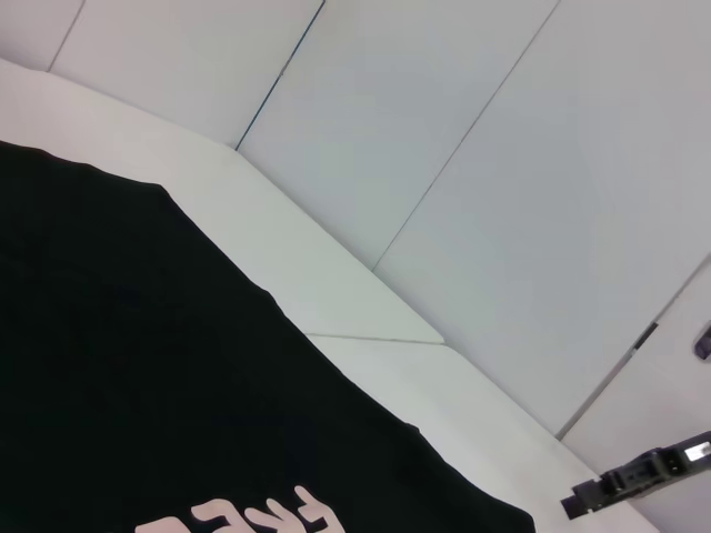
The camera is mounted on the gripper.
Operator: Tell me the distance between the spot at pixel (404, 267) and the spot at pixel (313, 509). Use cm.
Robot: Around 66.8 cm.
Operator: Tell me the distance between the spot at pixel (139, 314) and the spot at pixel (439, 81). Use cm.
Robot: Around 70.1 cm.
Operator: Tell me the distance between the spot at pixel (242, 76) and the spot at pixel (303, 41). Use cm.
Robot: Around 12.5 cm.
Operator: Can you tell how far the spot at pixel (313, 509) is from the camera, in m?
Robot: Around 0.440 m.
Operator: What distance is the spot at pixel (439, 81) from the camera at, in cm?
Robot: Around 105.9 cm.
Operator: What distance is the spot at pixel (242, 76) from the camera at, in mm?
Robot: Around 1167 mm.
